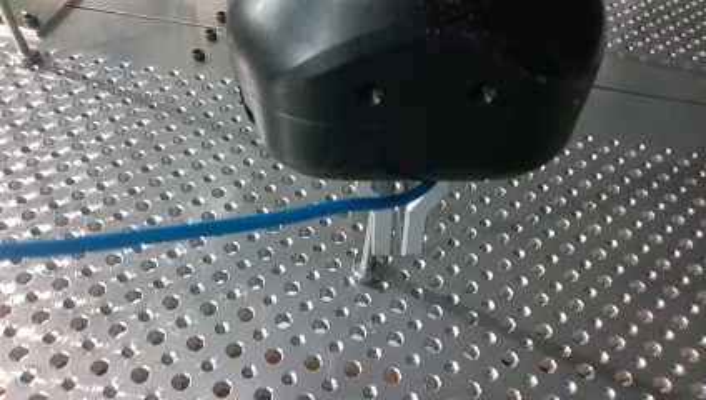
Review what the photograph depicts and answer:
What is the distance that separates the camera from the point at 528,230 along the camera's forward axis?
0.32 meters

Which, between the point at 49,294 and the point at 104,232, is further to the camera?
the point at 104,232

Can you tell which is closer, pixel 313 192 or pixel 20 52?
pixel 313 192

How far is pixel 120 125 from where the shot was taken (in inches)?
13.80

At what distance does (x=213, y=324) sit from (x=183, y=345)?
18 mm

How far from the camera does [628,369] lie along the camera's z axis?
0.27 meters

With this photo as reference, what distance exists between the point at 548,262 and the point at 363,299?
116 mm

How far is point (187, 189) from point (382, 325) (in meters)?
0.15

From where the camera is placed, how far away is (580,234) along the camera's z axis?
324 millimetres

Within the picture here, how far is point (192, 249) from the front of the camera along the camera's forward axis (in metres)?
0.29

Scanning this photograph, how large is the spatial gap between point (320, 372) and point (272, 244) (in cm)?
8.3

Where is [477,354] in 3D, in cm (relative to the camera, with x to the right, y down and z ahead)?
(6.3, 7.5, 26.7)

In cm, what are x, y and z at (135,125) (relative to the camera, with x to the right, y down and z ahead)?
(-15.3, -5.9, 35.2)

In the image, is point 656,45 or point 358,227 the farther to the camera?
point 656,45

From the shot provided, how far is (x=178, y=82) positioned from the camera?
388mm

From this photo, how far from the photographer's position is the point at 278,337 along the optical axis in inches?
10.31

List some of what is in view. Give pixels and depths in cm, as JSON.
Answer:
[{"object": "perforated table", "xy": [169, 319], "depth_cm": 26.4}]

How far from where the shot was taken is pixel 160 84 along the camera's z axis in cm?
38.3
